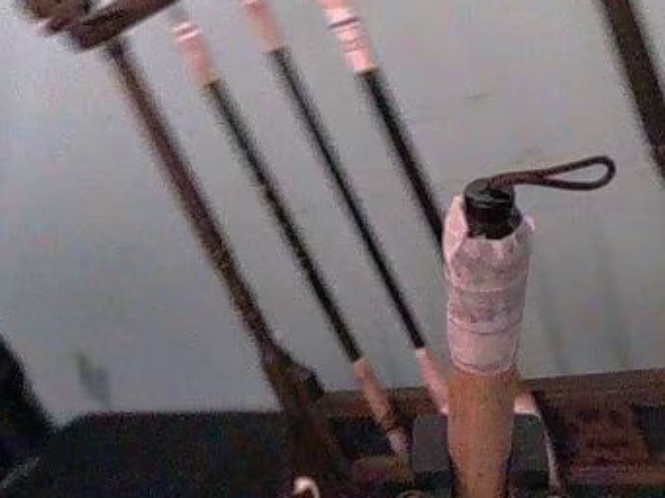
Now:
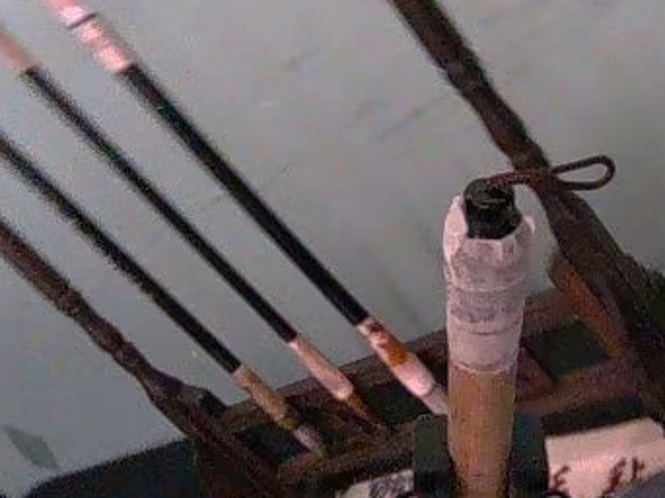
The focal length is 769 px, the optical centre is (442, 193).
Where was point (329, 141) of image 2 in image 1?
[479, 176]
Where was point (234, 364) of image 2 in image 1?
[355, 356]
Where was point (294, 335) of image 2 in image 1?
[423, 345]
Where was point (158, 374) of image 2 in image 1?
[273, 344]
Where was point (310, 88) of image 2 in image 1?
[478, 125]
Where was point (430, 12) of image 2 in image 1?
[656, 95]
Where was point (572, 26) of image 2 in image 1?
out of view
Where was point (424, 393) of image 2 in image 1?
hidden
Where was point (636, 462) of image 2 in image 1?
out of view
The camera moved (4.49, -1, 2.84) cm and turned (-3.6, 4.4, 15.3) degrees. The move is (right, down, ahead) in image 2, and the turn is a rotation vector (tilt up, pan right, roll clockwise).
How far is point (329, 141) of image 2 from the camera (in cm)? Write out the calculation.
Match in image 1: (479, 176)
Lens distortion: small
With the camera's turn undone = (479, 176) rotated by (3.6, -4.4, -15.3) degrees = (408, 127)
Disparity in x = 408 - 329 = 79 px
Pixels from centre = 408 - 442 = -34 px
Depth = (focal length * move right - pixels from centre * move ahead) / disparity = (769 * 4.49 - (-34) * 2.84) / 79 = (3452.81 - (-96.56)) / 79 = 3549.37 / 79 = 44.9 cm
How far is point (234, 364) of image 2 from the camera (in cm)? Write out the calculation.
Match in image 1: (355, 356)
Lens distortion: small
With the camera's turn undone = (355, 356) rotated by (3.6, -4.4, -15.3) degrees = (337, 333)
Disparity in x = 337 - 234 = 103 px
Pixels from centre = 337 - 442 = -105 px
Depth = (focal length * move right - pixels from centre * move ahead) / disparity = (769 * 4.49 - (-105) * 2.84) / 103 = (3452.81 - (-298.2)) / 103 = 3751.01 / 103 = 36.4 cm
